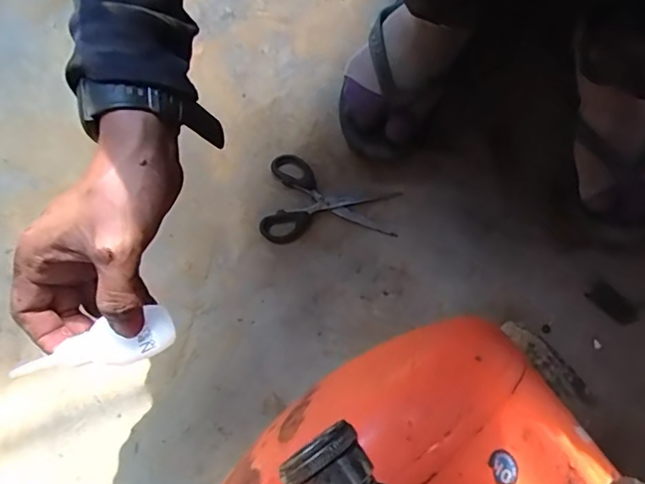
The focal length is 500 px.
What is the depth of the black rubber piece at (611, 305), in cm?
50.2
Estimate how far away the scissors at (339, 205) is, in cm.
52.0
